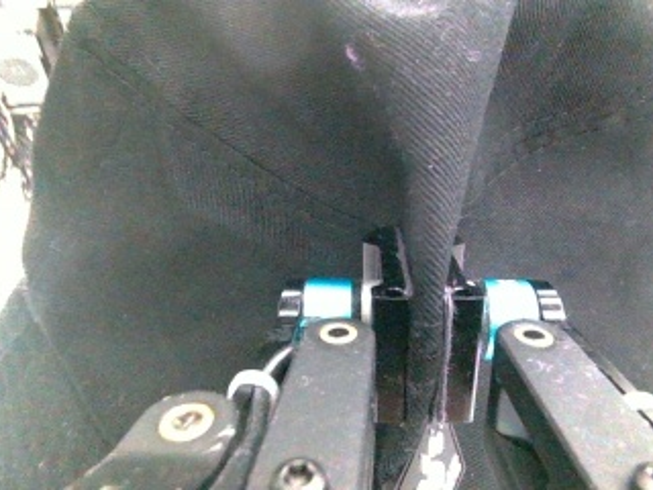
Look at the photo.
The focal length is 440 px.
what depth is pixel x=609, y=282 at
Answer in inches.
6.0 in
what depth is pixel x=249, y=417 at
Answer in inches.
2.5 in
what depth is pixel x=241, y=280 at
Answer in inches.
5.4 in
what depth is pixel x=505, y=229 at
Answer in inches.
5.7 in
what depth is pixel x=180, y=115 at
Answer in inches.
4.6 in
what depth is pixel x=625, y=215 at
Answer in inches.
5.7 in
